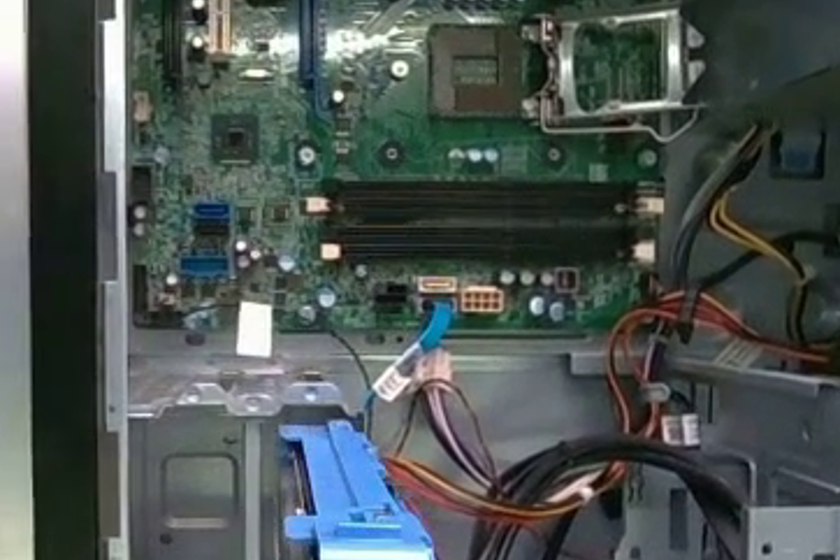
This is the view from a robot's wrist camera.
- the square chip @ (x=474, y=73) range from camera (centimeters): 42.8
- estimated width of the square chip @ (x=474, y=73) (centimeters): 4.3
